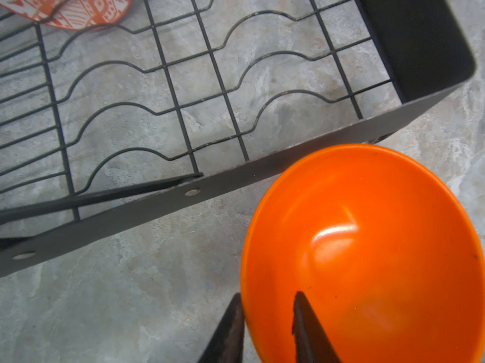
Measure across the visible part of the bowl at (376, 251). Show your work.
Actual size ≈ 11.2 cm
Edges: (242, 253), (483, 253)
Apparent size = 483 - 242 = 241 px
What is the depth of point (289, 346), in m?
0.09
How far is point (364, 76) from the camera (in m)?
0.18
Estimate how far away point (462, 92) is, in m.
0.18
